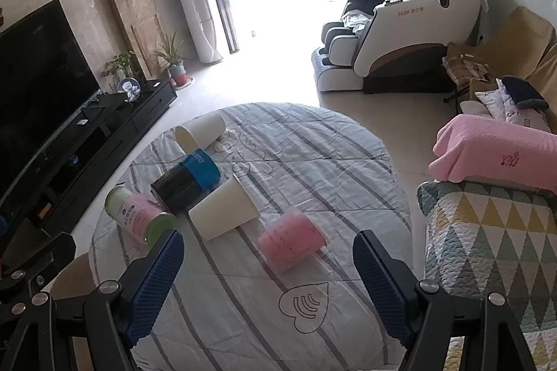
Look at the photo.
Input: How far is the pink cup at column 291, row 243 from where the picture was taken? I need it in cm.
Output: Maybe 30.2 cm.
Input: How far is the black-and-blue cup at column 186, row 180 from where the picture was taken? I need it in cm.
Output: Maybe 41.1 cm.
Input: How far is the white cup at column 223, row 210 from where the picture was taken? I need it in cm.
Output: Maybe 36.0 cm.
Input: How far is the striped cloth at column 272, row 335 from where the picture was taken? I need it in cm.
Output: Maybe 26.8 cm.
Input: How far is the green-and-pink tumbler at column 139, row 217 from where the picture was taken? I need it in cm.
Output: Maybe 35.3 cm.
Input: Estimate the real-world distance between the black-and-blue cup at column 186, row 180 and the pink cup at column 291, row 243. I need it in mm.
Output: Looks like 204 mm.
